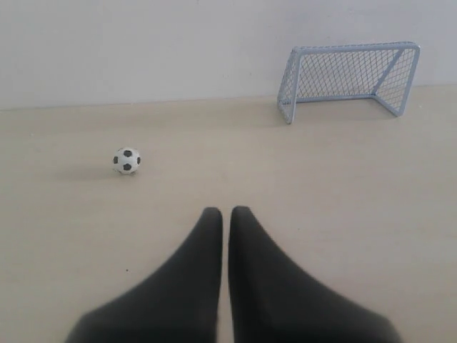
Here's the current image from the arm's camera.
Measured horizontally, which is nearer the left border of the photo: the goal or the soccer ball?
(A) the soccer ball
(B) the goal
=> A
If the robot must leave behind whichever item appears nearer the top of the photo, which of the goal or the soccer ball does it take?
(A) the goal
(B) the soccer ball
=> B
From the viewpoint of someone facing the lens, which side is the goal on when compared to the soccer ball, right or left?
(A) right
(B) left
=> B
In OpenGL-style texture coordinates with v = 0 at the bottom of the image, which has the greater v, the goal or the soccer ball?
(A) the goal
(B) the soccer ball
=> A
